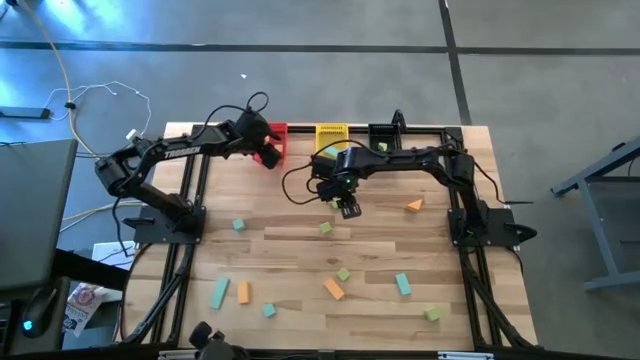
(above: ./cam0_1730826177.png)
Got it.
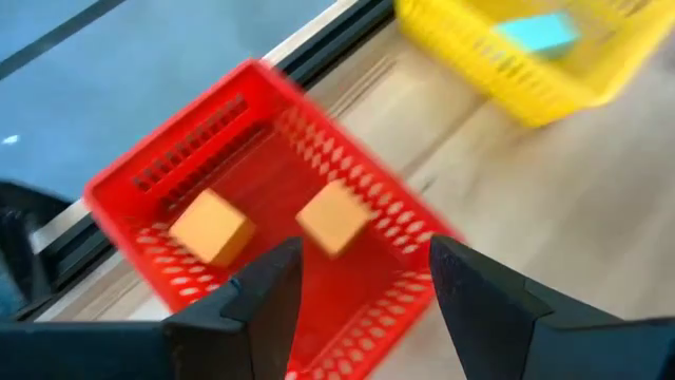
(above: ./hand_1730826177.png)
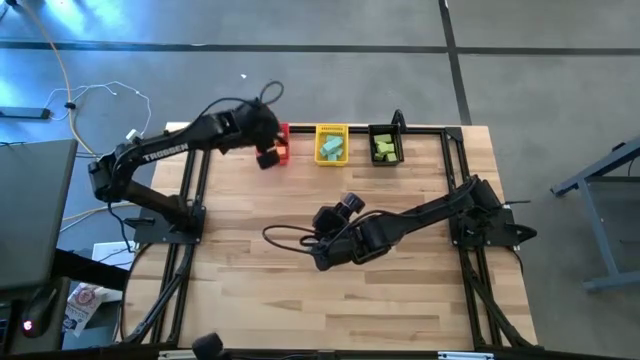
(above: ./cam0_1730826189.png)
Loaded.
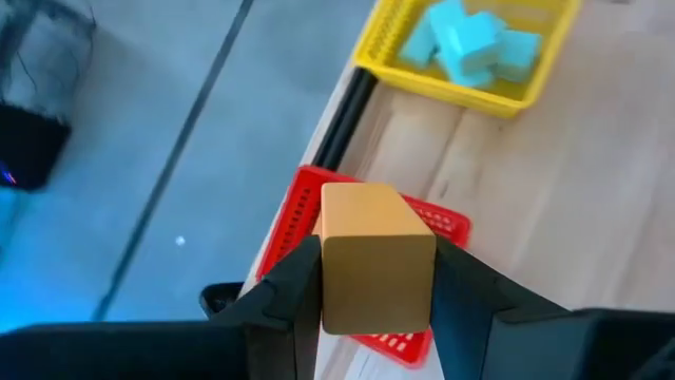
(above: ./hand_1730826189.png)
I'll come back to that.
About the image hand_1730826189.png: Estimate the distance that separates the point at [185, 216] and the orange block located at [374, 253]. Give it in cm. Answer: 166.9
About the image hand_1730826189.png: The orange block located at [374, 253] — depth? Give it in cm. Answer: 8.6
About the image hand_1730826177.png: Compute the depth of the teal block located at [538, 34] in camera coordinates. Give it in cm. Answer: 23.7
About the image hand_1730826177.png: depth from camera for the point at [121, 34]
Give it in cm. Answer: 129.4
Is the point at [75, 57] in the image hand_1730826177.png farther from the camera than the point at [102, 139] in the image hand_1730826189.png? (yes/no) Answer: No
